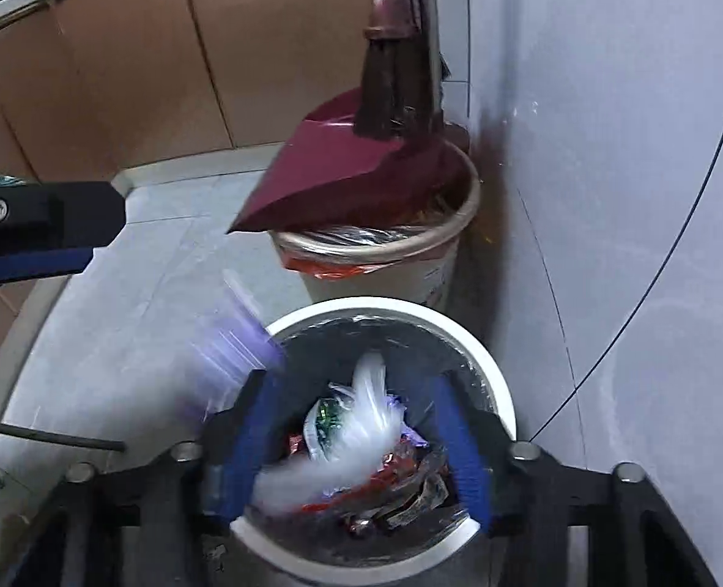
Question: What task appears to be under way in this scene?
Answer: Rubbish appears to be being dropped into a bin.

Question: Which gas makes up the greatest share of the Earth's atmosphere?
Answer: Nitrogen

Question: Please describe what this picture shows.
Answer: A gripper is positioned above a round, lined bin containing wrappers and other litter, with blurred items in motion near it and a dark red dustpan resting on another bin behind, beside a pale wall.

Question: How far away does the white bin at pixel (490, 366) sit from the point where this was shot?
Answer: About 29.2 cm from the camera.

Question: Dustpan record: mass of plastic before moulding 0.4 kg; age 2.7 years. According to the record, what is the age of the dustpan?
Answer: The dustpan is 2.7 years old.

